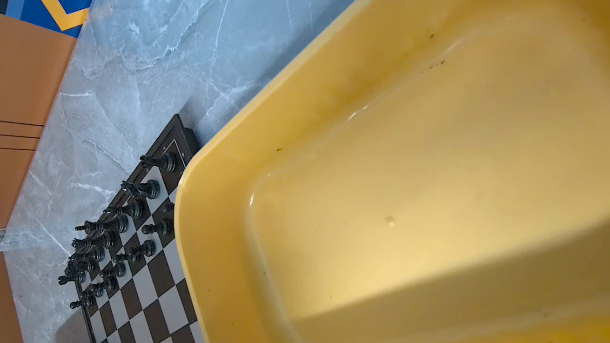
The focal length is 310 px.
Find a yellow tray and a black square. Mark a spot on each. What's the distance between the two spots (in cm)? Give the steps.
Yellow tray: at (458, 212), depth ≈ 16.7 cm
Black square: at (160, 272), depth ≈ 31.3 cm
Offset across the image ≈ 22.2 cm
Depth offset = 31.3 − 16.7 = 14.6 cm
Total distance = √(offset across the image² + depth offset²) = √(22.2² + 14.6²) = 26.6 cm
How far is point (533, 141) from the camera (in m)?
0.146
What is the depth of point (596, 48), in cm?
13.0
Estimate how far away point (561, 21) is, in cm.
13.5
